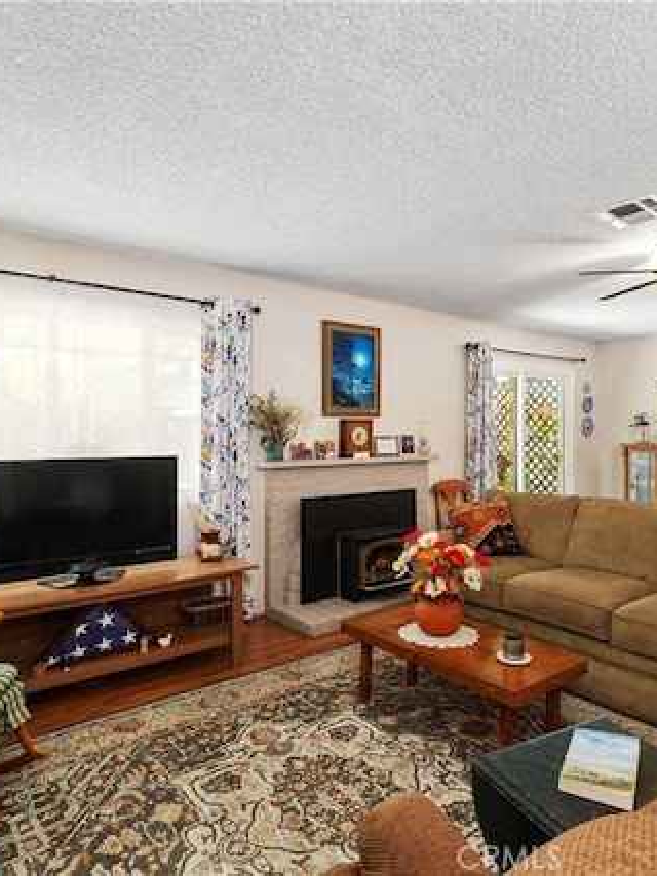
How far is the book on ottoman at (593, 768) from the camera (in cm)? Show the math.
Opposite edges: (562, 762), (638, 775)
Physical size ≈ 19.8 cm
Size in the image = √((638 − 562)² + (775 − 762)²) = 77 px
Focal length ≈ 590 px
Depth = focal length × physical size / size in the image = 590 × 19.8 / 77 = 151.7 cm
